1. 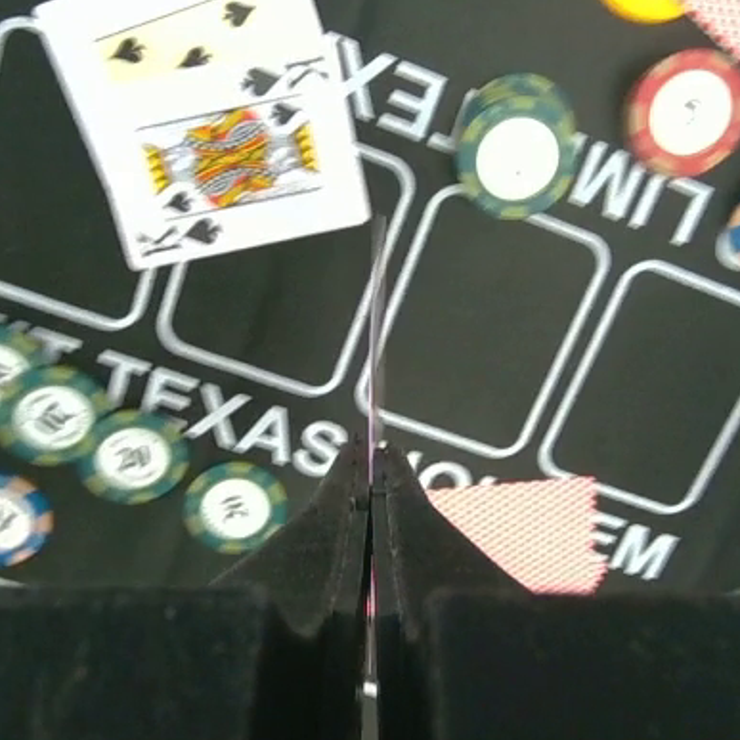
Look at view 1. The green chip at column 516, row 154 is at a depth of 25.1 cm.
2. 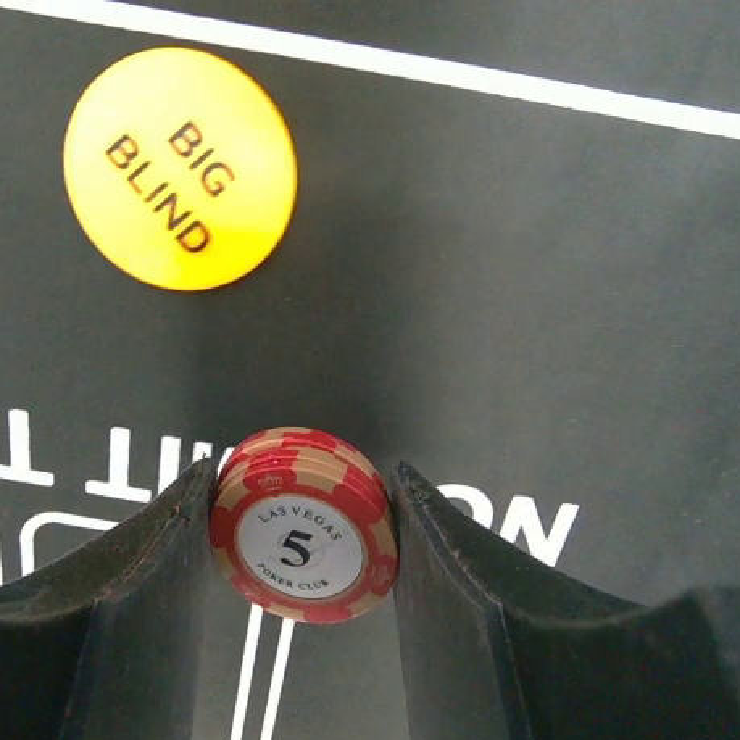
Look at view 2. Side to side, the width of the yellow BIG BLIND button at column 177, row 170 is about 5.0 cm.
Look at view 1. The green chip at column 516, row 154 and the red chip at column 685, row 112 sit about 5.8 cm from each other.
